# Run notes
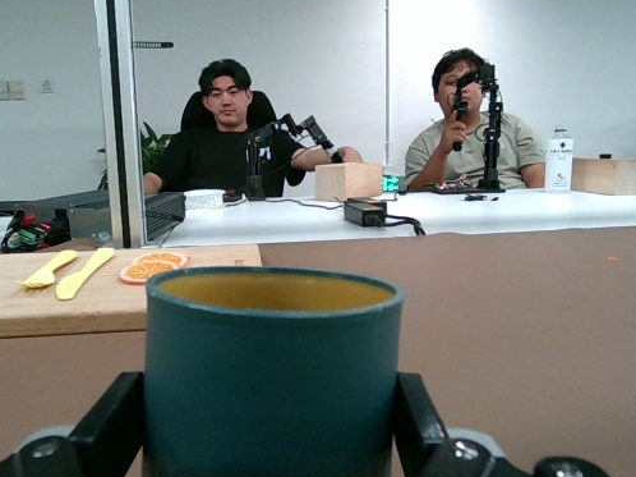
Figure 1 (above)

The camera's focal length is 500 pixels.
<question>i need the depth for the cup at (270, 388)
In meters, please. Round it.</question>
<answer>0.11 m.</answer>
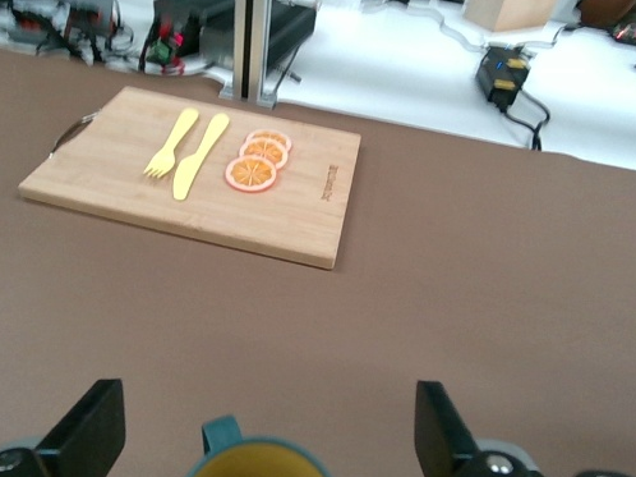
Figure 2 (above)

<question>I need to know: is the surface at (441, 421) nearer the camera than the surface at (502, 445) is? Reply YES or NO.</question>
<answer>YES.</answer>
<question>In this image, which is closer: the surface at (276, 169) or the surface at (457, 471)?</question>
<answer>The surface at (457, 471).</answer>
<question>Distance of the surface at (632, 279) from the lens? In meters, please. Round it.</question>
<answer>0.53 m.</answer>
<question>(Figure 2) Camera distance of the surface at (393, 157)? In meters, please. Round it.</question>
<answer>0.64 m.</answer>
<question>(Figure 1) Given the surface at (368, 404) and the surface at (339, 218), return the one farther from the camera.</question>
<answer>The surface at (339, 218).</answer>
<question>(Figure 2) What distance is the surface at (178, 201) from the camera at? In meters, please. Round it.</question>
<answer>0.50 m.</answer>
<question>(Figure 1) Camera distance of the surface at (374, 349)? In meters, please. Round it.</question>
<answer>0.13 m.</answer>
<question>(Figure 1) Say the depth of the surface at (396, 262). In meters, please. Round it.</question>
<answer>0.59 m.</answer>
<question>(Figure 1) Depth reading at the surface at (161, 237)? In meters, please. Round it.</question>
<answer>0.83 m.</answer>
